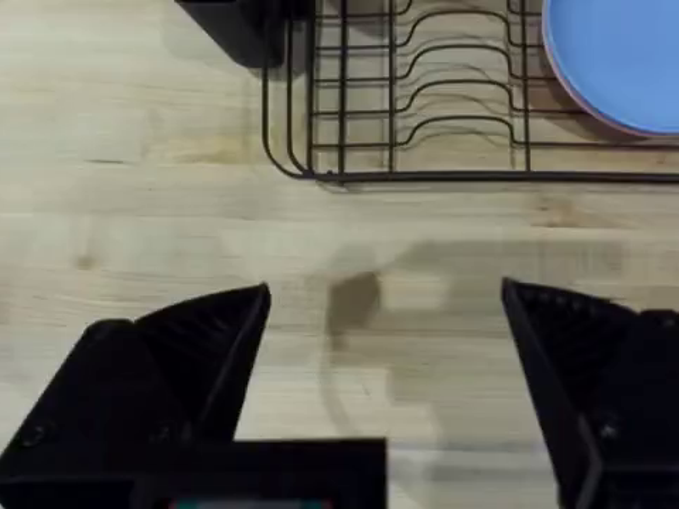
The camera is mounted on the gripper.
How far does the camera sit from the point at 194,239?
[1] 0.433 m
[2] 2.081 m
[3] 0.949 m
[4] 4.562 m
[1]
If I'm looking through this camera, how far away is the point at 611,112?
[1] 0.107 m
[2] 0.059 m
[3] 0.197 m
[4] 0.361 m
[4]
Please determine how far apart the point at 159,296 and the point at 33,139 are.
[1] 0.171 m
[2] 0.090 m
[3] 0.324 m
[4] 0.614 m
[1]
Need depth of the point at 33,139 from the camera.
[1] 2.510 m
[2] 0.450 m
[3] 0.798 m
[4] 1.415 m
[2]
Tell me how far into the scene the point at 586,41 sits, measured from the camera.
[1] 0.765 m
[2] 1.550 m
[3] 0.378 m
[3]
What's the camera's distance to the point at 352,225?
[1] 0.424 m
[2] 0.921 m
[1]
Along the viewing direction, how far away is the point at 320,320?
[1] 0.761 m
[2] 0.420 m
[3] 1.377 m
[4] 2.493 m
[2]
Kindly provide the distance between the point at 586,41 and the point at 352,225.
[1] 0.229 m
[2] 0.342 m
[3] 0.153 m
[1]
